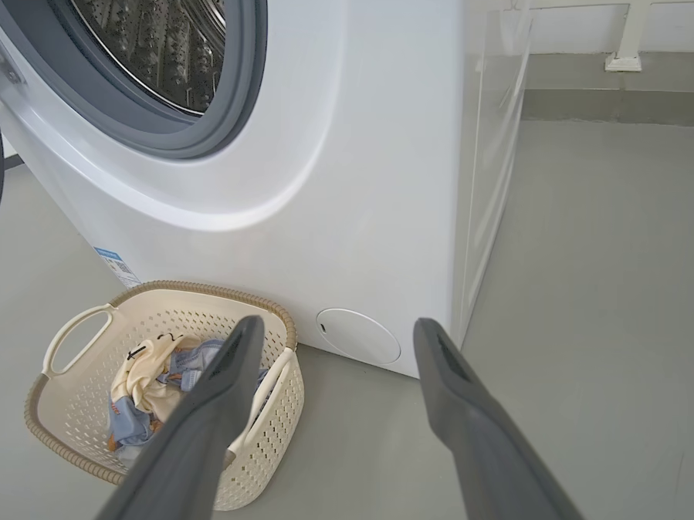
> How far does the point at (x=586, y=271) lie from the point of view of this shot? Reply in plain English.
The range from the camera to the point at (x=586, y=271) is 53.8 cm.
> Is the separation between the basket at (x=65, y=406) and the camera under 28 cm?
no
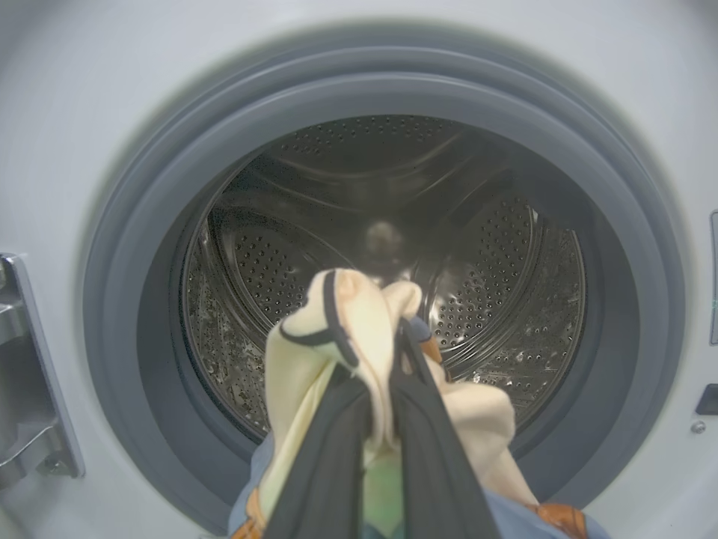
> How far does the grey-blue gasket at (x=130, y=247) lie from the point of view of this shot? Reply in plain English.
The range from the camera to the grey-blue gasket at (x=130, y=247) is 16.0 cm.
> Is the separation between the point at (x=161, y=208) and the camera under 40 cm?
yes
